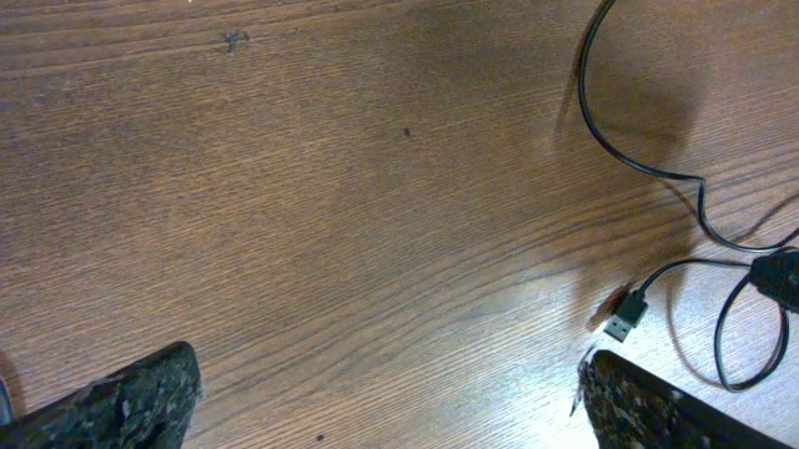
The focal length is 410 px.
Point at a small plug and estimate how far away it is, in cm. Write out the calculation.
Pixel: (628, 313)
Opposite edges: (613, 337), (642, 293)
Span in the image = sqrt((642 - 613)^2 + (337 - 293)^2) = 53 px
Physical span: about 3.3 cm
Depth = focal length * physical span / span in the image = 410 * 3.3 / 53 = 25.5 cm
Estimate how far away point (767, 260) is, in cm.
21.4
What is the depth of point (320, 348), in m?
0.199
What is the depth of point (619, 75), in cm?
25.1
